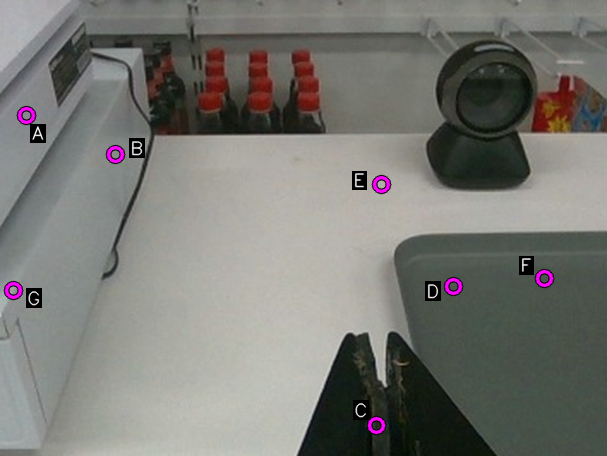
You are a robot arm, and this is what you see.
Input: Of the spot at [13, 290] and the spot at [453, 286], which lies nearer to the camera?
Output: The spot at [13, 290], it seems.
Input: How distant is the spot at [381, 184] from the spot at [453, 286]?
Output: Straight line: 17.6 centimeters.
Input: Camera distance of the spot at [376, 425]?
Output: Maybe 8.9 centimeters.
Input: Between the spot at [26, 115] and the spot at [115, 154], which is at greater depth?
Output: That would be the spot at [115, 154].
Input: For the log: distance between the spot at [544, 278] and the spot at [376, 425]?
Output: Close to 48.5 centimeters.
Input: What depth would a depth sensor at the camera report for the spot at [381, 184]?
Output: Depth: 67.8 centimeters.
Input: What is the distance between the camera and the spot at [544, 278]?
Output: I'd estimate 54.0 centimeters.
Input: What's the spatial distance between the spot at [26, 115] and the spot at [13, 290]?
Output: The distance is about 11.5 centimeters.
